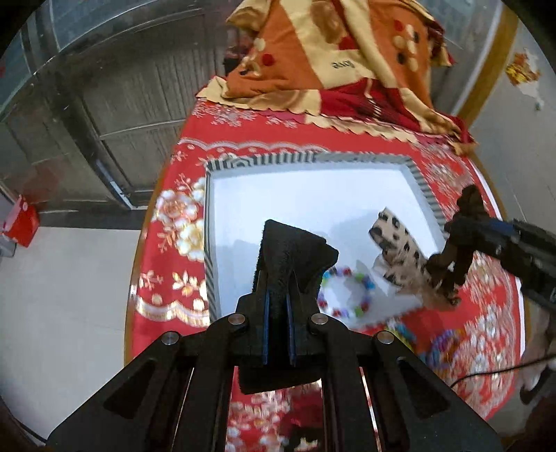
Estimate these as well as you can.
If I'm looking through this camera, how far away is the spot at pixel (172,81)? Report lengths in millimetres. Just the number.
Answer:
545
camera to the spot at pixel (372,329) distance pls
Report lengths in millimetres. Just the number.
Answer:
206
How far does the spot at pixel (416,80) lie from the point of view of this shot? Report lengths in millimetres. Just the number.
Answer:
375
Estimate the camera's range to the spot at pixel (323,145). Report lengths in millimetres. Just the number.
Answer:
345
